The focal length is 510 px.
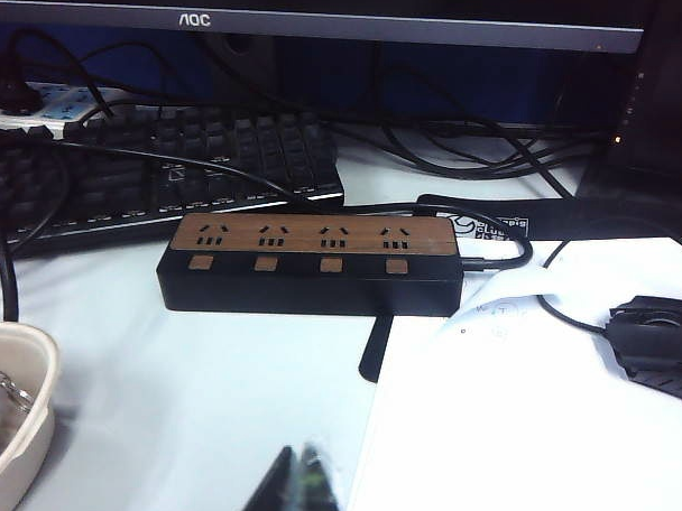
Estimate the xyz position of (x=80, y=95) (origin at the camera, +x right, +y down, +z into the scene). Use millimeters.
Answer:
(-266, -163, 525)

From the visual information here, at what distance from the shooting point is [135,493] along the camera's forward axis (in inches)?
9.63

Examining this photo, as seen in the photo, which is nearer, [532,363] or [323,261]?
[532,363]

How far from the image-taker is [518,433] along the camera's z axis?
26.7 centimetres

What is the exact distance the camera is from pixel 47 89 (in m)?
0.537

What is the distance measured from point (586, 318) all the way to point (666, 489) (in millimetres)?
111

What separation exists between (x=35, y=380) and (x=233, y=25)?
0.872ft

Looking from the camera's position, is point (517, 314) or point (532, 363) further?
point (517, 314)

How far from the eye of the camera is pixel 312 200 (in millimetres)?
385

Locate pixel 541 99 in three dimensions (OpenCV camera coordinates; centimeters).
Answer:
(21.1, -16.5, 53.7)

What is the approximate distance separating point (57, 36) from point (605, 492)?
619mm

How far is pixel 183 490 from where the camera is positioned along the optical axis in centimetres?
24.6

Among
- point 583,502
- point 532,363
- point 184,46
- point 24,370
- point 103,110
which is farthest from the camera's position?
point 184,46

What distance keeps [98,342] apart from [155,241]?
0.100m

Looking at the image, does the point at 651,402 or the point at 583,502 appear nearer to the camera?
the point at 583,502

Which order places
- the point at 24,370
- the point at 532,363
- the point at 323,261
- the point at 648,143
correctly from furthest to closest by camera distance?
the point at 648,143 > the point at 323,261 > the point at 532,363 > the point at 24,370

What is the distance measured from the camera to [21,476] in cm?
22.8

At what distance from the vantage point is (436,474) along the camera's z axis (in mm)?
249

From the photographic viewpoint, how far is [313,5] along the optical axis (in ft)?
1.170

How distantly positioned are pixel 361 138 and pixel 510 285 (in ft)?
0.698

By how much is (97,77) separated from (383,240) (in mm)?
403

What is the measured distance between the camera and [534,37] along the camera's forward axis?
0.348 meters

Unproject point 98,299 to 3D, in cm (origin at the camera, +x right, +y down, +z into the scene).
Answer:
(-16.4, 3.0, 34.7)
